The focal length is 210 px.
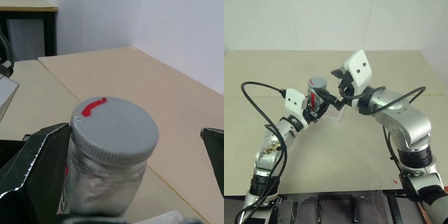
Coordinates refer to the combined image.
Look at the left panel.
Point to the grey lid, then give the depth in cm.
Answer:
(113, 127), 9.6 cm

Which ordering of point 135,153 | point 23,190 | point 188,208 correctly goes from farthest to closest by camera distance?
1. point 188,208
2. point 135,153
3. point 23,190

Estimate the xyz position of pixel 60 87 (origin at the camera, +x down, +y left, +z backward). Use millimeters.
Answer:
(-59, 123, -510)

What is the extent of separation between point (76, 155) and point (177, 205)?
23.5cm

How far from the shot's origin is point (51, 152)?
0.074 meters

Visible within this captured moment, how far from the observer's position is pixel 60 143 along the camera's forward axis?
0.082m

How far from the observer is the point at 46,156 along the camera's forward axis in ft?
0.230

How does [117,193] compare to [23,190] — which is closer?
[23,190]

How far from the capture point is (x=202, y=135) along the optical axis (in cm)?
9.7

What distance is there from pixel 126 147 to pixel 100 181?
0.020 meters

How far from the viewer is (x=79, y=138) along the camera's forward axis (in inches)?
3.51

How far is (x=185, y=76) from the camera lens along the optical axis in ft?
2.301

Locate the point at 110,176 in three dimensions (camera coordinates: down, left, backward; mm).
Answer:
(28, 0, -91)

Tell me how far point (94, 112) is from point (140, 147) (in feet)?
0.105

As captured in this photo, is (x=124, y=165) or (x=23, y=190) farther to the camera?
(x=124, y=165)

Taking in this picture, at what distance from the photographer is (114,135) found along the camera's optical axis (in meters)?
0.092

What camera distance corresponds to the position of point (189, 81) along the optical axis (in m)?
0.674

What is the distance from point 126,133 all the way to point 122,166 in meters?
0.015
